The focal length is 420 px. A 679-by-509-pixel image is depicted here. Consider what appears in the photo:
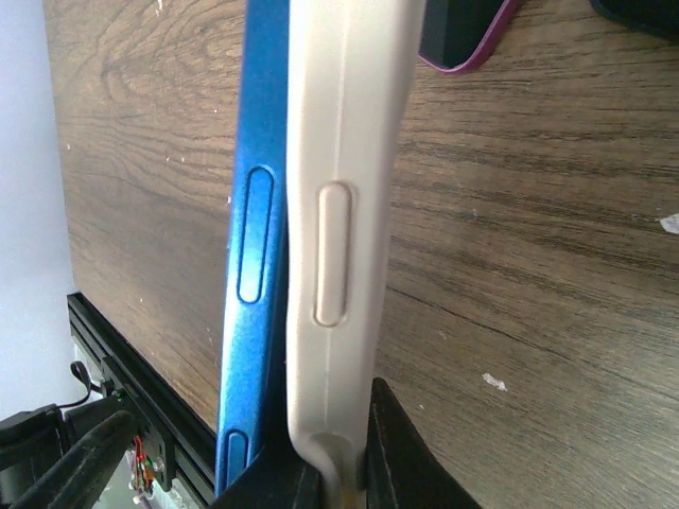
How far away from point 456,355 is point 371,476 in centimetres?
10.9

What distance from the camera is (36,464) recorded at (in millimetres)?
379

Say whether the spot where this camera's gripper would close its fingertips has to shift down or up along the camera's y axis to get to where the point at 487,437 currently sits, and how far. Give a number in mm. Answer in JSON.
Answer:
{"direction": "down", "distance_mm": 36}

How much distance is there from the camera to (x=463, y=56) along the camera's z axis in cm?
13.5

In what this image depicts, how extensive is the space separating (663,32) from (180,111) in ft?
0.92

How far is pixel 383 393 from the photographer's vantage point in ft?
0.27

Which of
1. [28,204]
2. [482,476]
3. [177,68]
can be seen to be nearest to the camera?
[482,476]

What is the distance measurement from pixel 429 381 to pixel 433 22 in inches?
5.42

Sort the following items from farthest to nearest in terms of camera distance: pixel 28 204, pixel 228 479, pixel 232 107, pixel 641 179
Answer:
pixel 28 204, pixel 232 107, pixel 641 179, pixel 228 479

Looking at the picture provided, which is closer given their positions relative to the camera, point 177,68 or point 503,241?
point 503,241

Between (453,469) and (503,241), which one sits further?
(453,469)

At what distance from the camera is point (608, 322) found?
124 millimetres

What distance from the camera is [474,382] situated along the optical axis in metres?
0.16

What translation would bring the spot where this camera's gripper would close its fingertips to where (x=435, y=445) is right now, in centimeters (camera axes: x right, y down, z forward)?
(4.1, 4.8, 8.2)

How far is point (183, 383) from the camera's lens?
373mm

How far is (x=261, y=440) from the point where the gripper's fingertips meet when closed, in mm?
35

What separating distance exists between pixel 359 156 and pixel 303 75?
10mm

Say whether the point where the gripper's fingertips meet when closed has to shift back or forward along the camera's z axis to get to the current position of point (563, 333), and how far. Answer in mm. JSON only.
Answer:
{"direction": "forward", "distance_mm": 38}

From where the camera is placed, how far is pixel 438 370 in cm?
17.1

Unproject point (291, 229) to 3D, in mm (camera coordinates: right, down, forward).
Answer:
(-6, -3, 51)

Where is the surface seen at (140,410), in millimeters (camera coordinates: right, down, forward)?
(-208, 165, 434)

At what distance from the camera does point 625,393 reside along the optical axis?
0.12m

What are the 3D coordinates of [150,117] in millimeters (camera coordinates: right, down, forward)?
(-154, -113, 338)

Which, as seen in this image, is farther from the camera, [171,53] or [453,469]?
[171,53]

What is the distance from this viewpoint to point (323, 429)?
0.193 ft

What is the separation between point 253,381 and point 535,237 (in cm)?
11.0

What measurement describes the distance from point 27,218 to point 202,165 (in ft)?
1.59
